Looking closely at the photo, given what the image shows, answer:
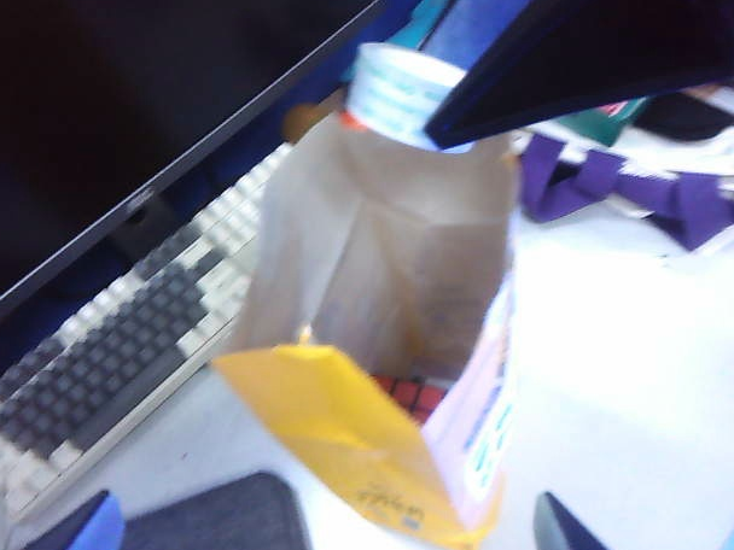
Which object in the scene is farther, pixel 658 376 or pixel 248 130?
pixel 248 130

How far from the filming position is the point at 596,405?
0.442 metres

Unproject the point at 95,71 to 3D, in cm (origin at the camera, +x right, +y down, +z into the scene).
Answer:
(-18.8, -14.1, 38.7)

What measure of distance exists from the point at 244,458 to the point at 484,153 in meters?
0.361

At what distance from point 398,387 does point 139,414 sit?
0.827 ft

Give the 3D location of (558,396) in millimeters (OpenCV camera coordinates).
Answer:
(159, 101, 453)

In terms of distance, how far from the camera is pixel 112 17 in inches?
14.93

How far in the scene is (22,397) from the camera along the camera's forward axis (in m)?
0.521

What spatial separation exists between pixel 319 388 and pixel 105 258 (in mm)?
465

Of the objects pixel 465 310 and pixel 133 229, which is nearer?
pixel 465 310

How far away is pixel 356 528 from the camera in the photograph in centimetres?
43.1

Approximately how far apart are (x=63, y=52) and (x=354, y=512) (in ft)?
1.289

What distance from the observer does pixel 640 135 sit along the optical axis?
1.758ft

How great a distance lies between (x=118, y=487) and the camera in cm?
49.8

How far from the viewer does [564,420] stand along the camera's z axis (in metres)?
0.441

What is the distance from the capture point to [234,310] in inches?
21.30

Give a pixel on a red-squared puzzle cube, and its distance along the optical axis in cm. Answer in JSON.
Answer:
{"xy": [408, 393], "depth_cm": 41.8}
